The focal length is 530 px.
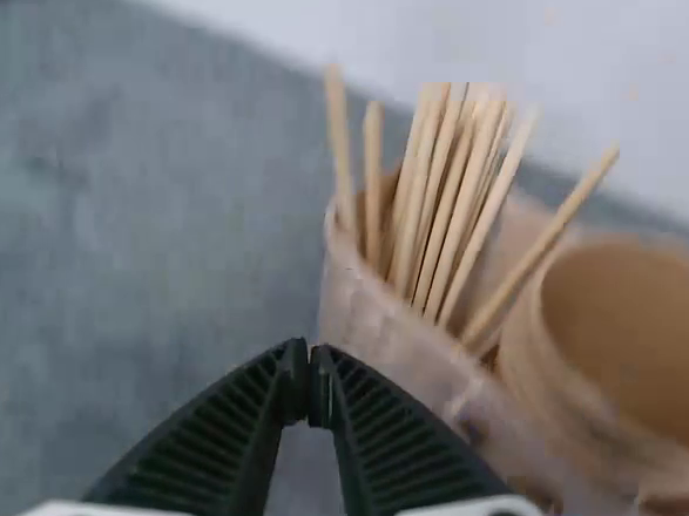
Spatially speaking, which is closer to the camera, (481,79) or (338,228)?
(338,228)

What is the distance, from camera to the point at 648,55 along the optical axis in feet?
1.137

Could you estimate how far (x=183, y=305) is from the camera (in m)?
0.334

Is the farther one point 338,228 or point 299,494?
point 299,494

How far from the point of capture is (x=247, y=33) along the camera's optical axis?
48.5 cm

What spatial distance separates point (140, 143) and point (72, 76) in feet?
0.307

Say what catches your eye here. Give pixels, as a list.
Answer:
- cups [620, 323]

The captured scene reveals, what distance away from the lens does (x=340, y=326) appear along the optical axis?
0.214 meters

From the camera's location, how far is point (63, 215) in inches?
14.08

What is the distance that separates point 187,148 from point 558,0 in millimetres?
279

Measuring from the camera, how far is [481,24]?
382 mm

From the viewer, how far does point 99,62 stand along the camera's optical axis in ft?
1.449

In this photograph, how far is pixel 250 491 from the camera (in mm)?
90

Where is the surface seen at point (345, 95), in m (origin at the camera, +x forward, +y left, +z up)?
(0.457, -0.001, 0.141)

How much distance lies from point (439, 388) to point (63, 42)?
441mm

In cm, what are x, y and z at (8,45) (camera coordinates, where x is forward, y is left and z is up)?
(44.0, 27.8, 17.7)

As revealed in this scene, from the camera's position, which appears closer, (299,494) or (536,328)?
(536,328)

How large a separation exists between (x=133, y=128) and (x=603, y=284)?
35.5 cm
